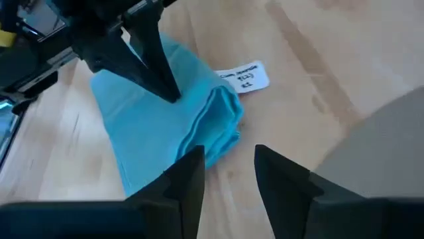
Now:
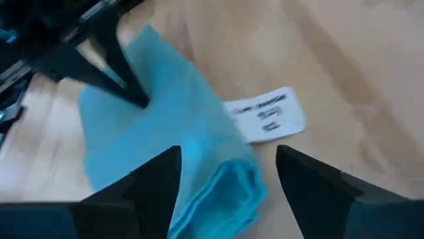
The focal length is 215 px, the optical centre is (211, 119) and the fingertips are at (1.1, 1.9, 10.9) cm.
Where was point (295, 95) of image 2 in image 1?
[263, 66]
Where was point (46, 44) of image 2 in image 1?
[95, 33]
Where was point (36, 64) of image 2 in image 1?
[84, 51]
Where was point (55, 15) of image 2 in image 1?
[106, 7]
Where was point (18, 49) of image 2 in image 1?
[69, 37]
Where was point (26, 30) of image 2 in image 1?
[81, 18]
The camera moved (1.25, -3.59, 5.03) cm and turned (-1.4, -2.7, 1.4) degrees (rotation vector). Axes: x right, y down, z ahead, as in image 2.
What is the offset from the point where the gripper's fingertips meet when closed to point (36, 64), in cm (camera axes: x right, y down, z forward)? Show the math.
In image 1: (84, 51)
Lens distortion: small
With the camera's turn undone = (84, 51) rotated by (1.4, 2.7, -1.4) degrees = (95, 50)
Parallax in x = 95 - 36 = 59 px
Pixels from centre = 95 - 211 = -116 px
Depth = (focal length · move right - pixels from centre · move ahead) / parallax = (215 · 1.25 - (-116) · 5.03) / 59 = (268.75 - (-583.48)) / 59 = 852.23 / 59 = 14.4 cm
Right of the camera ≈ -11.9 cm
Down from the camera ≈ -3.7 cm
From the fingertips = (right, down, depth) - fingertips = (-11.9, -3.7, 14.4) - (1.1, 1.9, 10.9) = (-13.0, -5.6, 3.5) cm
Between the fingers? no
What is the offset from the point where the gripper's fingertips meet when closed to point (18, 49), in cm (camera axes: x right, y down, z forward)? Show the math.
In image 1: (69, 37)
Lens distortion: small
With the camera's turn undone = (69, 37) rotated by (1.4, 2.7, -1.4) degrees = (80, 37)
Parallax in x = 80 - 18 = 62 px
Pixels from centre = 80 - 211 = -131 px
Depth = (focal length · move right - pixels from centre · move ahead) / parallax = (215 · 1.25 - (-131) · 5.03) / 62 = (268.75 - (-658.93)) / 62 = 927.68 / 62 = 15.0 cm
Right of the camera ≈ -13.7 cm
Down from the camera ≈ -4.9 cm
From the fingertips = (right, down, depth) - fingertips = (-13.7, -4.9, 15.0) - (1.1, 1.9, 10.9) = (-14.8, -6.8, 4.1) cm
Between the fingers? no
